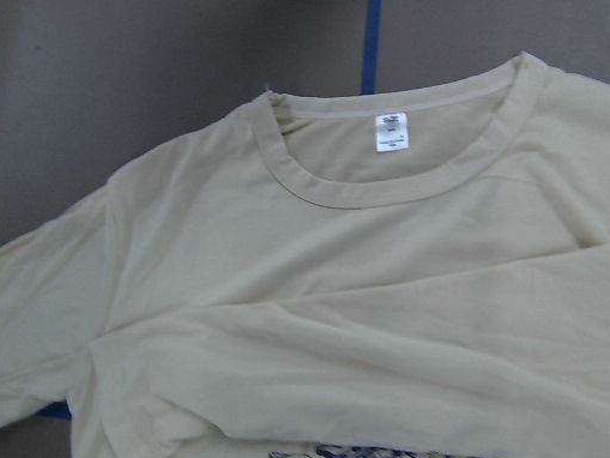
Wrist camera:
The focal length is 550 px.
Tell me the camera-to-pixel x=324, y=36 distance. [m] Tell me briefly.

The distance between the lens and pixel x=324, y=36 is 0.40 m.

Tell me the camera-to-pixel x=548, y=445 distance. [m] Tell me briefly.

The distance between the lens and pixel x=548, y=445 is 0.31 m.

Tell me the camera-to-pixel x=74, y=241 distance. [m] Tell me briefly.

The distance between the lens and pixel x=74, y=241 is 0.41 m.

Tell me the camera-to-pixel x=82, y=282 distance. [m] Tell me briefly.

The distance between the lens and pixel x=82, y=282 is 0.40 m.

